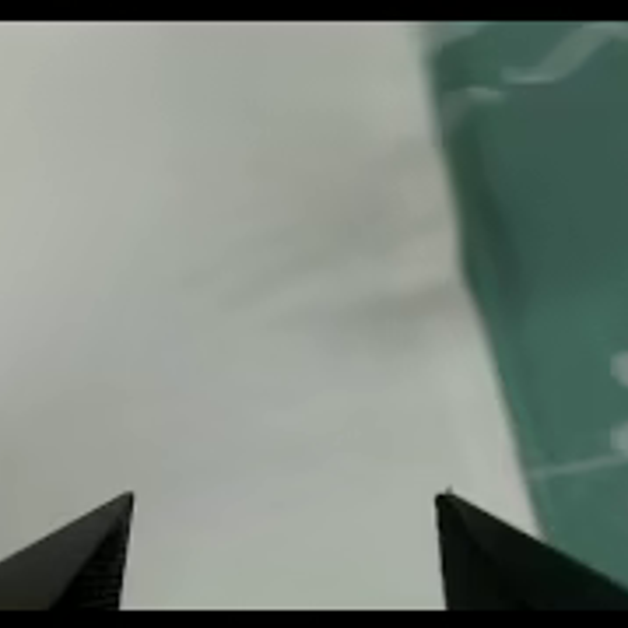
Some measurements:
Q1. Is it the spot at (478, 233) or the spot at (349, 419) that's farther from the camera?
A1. the spot at (349, 419)

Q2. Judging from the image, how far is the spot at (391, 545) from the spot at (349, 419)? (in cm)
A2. around 4.7cm

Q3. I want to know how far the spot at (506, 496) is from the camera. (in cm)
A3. around 25.5cm

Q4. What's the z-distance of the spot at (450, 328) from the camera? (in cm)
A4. around 25.5cm

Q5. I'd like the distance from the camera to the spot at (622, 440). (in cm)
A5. around 23.2cm

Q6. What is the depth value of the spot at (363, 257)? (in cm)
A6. around 26.8cm

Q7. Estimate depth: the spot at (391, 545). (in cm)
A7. around 28.1cm

